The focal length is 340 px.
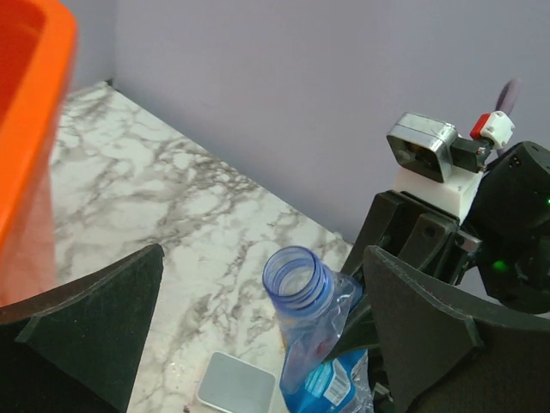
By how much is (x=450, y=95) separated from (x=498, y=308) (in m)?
0.560

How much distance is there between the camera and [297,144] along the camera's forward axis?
0.720m

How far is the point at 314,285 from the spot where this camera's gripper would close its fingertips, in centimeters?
3.4

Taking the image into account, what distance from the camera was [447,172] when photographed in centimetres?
22.7

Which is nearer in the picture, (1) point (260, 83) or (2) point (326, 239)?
(1) point (260, 83)

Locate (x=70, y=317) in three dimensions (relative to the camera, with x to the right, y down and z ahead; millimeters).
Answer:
(-51, 26, 83)

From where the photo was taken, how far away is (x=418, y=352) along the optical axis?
0.306 feet

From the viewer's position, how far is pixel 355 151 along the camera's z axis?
673 millimetres

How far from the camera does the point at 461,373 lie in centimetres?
7.2

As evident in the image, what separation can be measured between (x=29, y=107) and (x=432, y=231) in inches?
9.60

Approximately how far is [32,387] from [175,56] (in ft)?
2.548

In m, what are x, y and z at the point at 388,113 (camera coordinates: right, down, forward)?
(0.200, -0.175, 0.603)

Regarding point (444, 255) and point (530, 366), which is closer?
point (530, 366)

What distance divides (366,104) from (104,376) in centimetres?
60.6

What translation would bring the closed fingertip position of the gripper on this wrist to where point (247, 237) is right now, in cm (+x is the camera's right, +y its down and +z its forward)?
(-5.2, 3.4, 51.2)

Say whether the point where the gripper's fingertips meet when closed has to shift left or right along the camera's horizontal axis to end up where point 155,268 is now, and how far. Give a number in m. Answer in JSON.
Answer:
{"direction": "left", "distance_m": 0.044}

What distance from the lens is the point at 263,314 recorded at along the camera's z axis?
1.859 ft

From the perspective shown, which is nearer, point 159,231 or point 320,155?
point 159,231

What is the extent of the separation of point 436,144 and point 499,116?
0.145ft

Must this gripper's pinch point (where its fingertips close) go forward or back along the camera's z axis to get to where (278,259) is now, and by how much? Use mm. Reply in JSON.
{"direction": "forward", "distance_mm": 19}

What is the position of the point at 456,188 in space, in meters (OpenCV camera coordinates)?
(0.123, -0.016, 0.230)

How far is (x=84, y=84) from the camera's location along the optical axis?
76.8 centimetres

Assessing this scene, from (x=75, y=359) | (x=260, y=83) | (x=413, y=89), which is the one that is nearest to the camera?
(x=75, y=359)

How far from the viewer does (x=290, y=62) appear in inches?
24.78

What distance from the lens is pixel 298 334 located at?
7.12 inches

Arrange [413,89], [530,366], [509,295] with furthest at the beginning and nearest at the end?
1. [413,89]
2. [509,295]
3. [530,366]

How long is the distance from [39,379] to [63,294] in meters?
0.023
